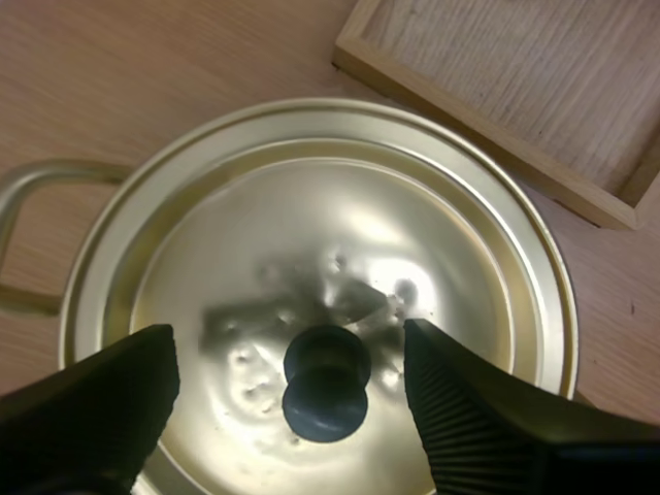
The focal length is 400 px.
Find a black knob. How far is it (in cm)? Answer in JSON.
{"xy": [326, 360], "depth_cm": 11.4}
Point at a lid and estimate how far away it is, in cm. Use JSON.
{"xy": [296, 216], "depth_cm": 13.1}
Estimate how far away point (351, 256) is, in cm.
13.2
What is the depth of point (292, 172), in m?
0.130
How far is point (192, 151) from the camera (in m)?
0.121
